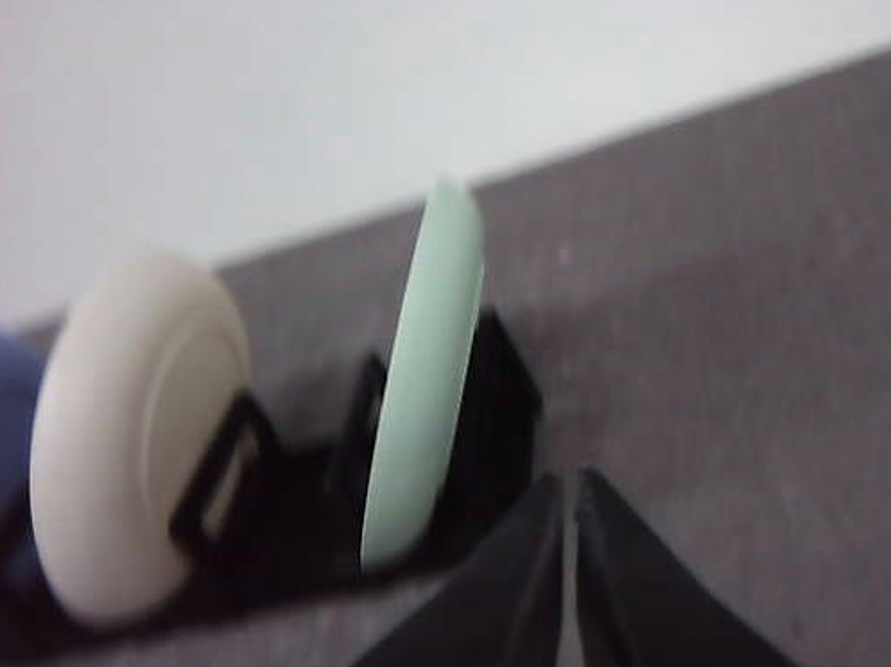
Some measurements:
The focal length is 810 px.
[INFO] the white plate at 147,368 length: 17.8 cm
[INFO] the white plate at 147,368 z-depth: 38.4 cm
